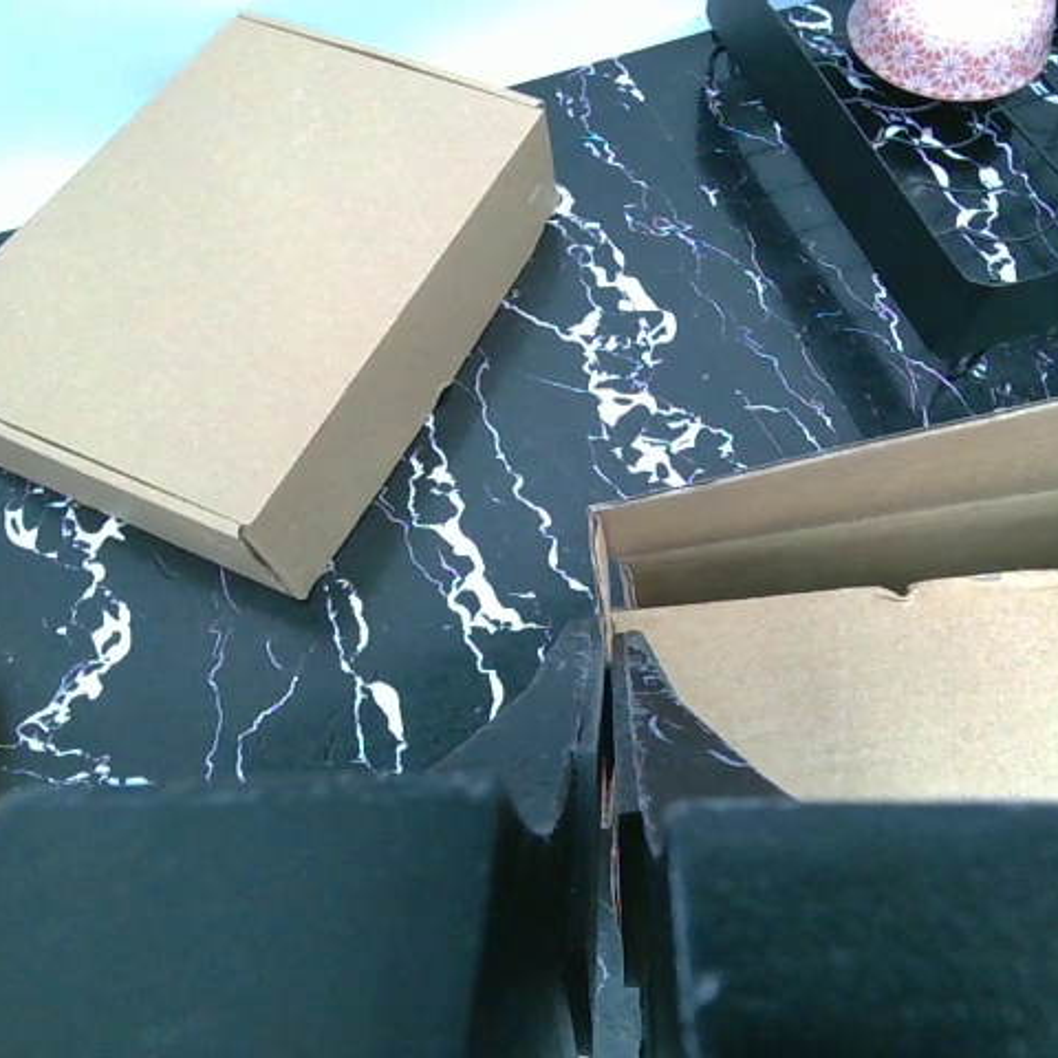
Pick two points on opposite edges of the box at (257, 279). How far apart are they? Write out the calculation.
Actual size ≈ 19.5 cm
Opposite edges: (86, 167), (434, 395)
Apparent size = √((434 − 86)² + (395 − 167)²) = 416 px
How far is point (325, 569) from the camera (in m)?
0.377
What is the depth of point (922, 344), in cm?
43.2
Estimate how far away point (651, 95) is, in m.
0.514
